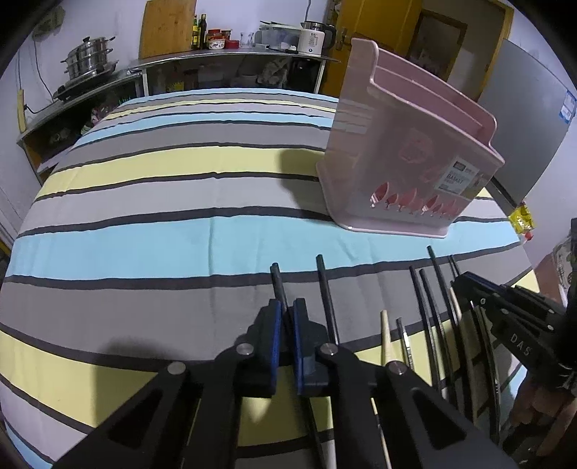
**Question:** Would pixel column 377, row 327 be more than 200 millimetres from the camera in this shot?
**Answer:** no

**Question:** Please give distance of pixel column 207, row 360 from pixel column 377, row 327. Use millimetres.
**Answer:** 106 millimetres

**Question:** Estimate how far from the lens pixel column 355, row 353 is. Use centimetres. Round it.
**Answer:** 12 centimetres

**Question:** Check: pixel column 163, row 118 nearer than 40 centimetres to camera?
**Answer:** yes

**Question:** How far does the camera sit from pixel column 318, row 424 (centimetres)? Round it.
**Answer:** 9 centimetres

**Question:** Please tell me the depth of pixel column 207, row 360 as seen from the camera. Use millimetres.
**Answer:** 104 millimetres

